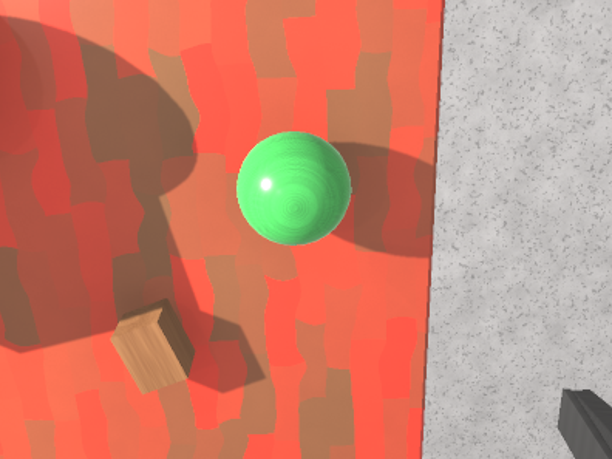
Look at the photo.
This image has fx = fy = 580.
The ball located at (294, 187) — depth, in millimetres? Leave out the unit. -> 208
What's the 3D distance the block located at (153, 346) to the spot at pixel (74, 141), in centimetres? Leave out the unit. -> 9.5
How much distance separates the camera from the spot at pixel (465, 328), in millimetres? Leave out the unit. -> 1269
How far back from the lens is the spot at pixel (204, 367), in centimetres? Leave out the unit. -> 28.8
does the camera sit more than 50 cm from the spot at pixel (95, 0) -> no
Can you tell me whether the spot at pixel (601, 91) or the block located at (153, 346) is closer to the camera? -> block located at (153, 346)
